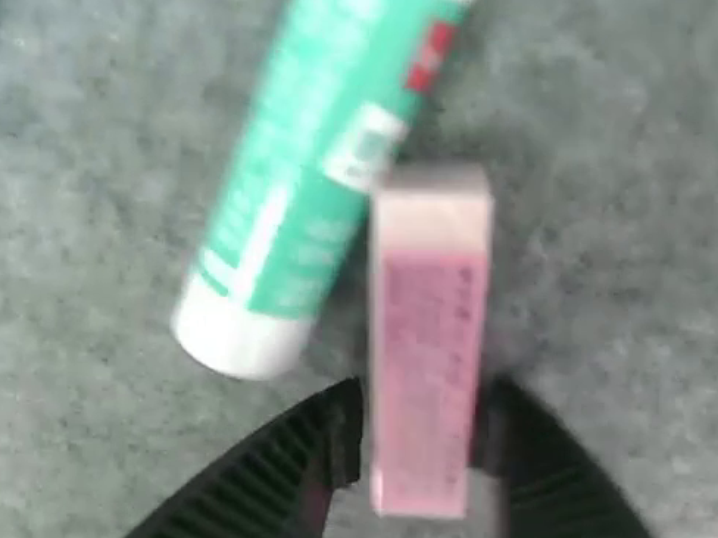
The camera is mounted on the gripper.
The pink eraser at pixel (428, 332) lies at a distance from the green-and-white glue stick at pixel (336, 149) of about 3.0 centimetres.
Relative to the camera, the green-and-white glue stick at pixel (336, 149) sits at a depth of 9.3 centimetres.
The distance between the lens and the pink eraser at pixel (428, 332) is 10.0 centimetres.
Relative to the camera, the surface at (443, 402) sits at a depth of 10.5 centimetres.
